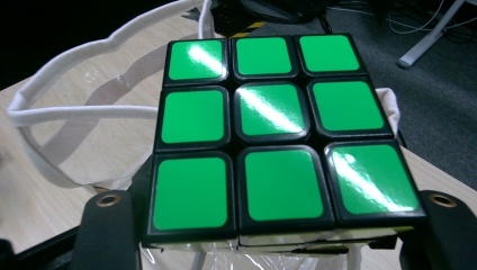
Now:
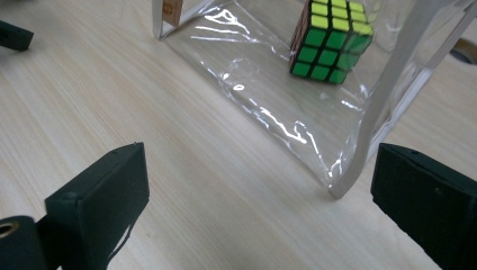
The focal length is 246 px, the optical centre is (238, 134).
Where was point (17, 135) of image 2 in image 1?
out of view
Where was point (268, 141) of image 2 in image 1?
out of view
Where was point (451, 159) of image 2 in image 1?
out of view
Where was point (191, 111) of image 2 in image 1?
out of view
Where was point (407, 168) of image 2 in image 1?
on the gripper
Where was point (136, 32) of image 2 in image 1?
[82, 193]
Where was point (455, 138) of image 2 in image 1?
out of view
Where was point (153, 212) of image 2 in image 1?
out of view
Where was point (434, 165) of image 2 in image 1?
on the gripper
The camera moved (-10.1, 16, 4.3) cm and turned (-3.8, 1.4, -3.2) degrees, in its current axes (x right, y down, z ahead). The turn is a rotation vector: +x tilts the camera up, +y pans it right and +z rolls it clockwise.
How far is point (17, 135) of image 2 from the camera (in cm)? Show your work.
Match in image 1: out of view, so can't triangulate
Depth by eye ≈ 20.5 cm
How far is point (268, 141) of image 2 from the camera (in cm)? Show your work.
Match in image 1: out of view, so can't triangulate
Depth by eye ≈ 21.7 cm
